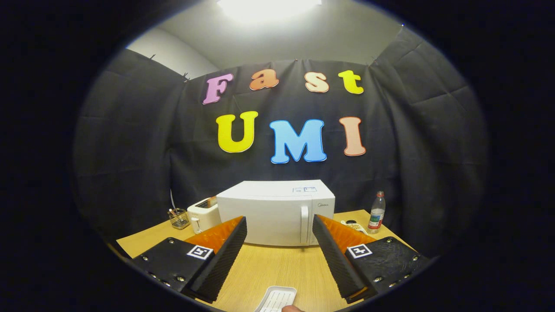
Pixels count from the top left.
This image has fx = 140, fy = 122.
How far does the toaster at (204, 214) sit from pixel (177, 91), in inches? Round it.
~49 in

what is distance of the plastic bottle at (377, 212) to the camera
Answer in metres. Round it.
~0.42 m

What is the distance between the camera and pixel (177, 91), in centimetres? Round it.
~87 cm

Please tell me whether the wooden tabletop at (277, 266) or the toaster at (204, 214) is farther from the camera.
the toaster

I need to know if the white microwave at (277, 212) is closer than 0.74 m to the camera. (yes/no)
yes

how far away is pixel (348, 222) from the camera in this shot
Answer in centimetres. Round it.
~55 cm

